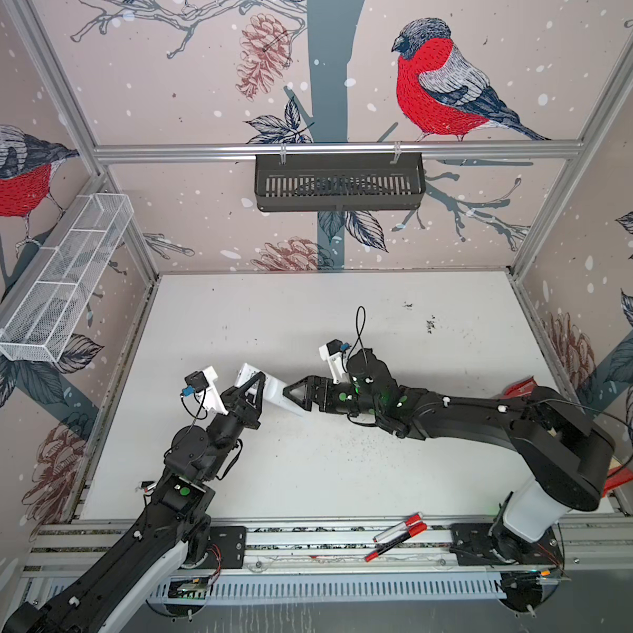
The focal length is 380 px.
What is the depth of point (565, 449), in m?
0.459
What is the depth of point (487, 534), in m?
0.752
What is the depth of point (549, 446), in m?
0.456
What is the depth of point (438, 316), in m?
1.124
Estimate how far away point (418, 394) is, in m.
0.659
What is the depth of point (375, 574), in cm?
72.3
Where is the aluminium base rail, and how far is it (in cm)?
(353, 563), 73.5 cm
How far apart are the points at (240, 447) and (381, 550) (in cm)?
34.1
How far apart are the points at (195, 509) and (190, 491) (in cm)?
3.0
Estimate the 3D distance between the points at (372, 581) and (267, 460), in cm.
30.8
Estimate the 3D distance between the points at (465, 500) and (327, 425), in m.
0.330
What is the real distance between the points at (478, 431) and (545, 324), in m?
0.757
